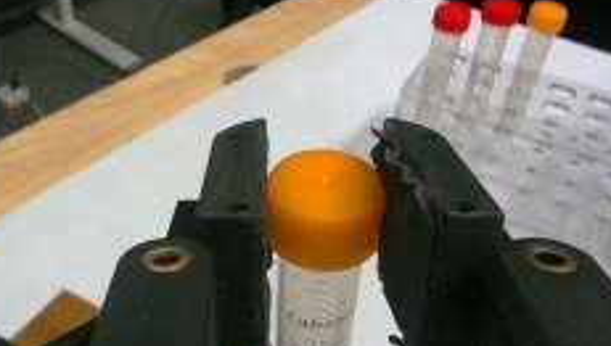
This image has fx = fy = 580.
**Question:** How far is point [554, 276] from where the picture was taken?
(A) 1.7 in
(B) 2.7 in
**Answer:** B

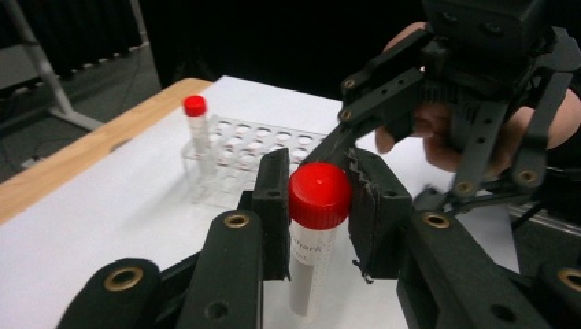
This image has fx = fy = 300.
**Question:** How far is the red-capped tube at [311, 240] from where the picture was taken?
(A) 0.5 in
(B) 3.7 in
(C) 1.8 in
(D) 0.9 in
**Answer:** B

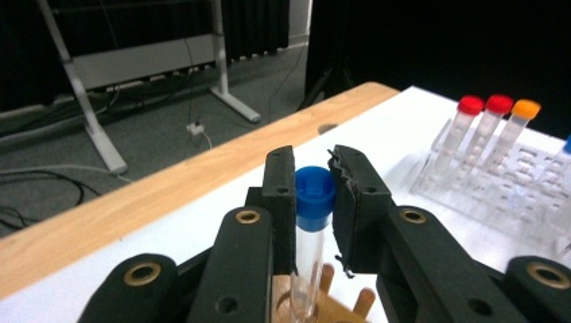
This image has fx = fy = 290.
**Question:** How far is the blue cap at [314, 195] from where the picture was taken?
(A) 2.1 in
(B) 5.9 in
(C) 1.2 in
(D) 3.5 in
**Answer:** D

